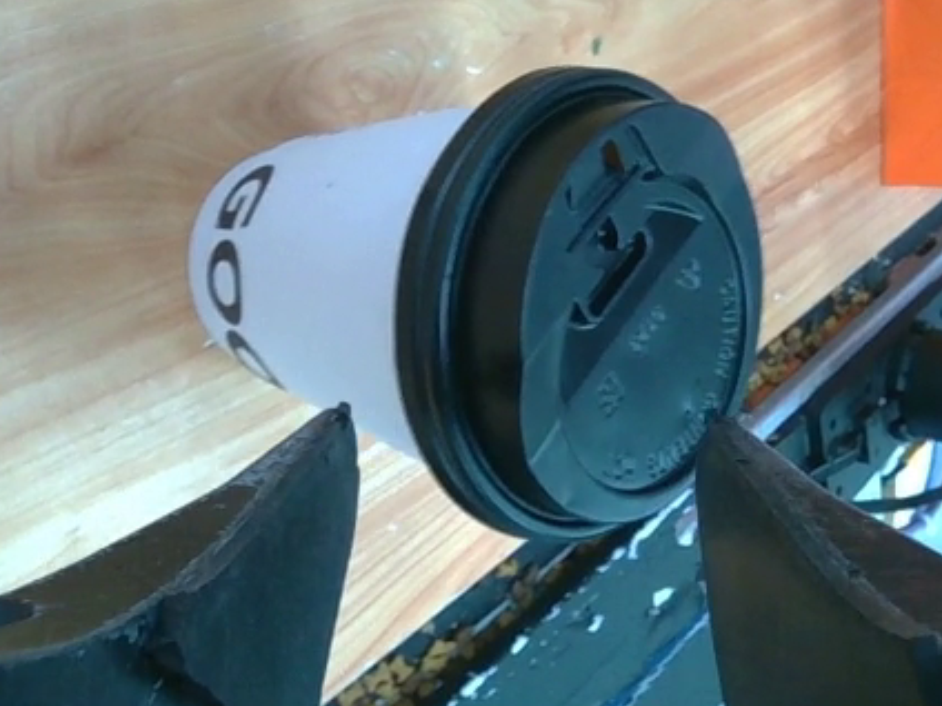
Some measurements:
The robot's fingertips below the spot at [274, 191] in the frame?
Yes.
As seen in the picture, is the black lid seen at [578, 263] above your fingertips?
Yes.
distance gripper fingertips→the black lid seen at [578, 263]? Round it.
3cm.
